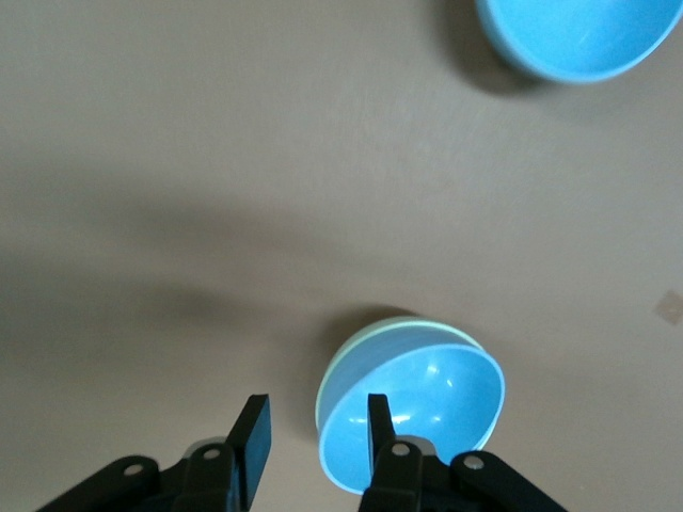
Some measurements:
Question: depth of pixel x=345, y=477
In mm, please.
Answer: About 276mm

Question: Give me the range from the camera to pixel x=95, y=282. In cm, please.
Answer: About 30.1cm

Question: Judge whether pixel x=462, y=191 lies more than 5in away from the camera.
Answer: Yes

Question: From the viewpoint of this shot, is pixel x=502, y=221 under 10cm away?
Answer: No

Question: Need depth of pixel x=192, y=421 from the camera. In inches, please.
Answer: About 13.2in

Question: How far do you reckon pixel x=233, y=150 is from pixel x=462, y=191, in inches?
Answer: About 6.8in

